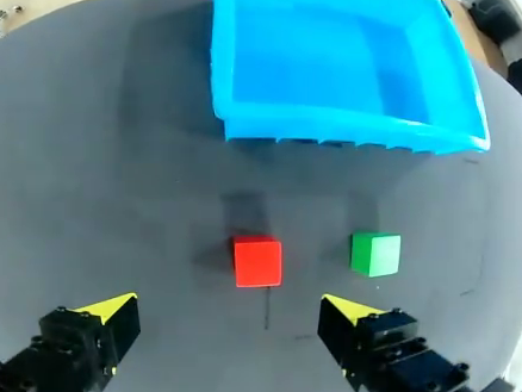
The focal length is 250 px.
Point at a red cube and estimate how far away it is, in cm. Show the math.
Pixel: (259, 261)
Opposite edges: (232, 261), (283, 261)
Apparent size = 283 − 232 = 51 px
Actual size ≈ 3.2 cm
Distance from the camera = focal length × actual size ÷ apparent size = 250 × 3.2 ÷ 51 = 15.7 cm
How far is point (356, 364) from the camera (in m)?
0.064
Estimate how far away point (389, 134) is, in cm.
13.8
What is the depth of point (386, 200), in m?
0.185
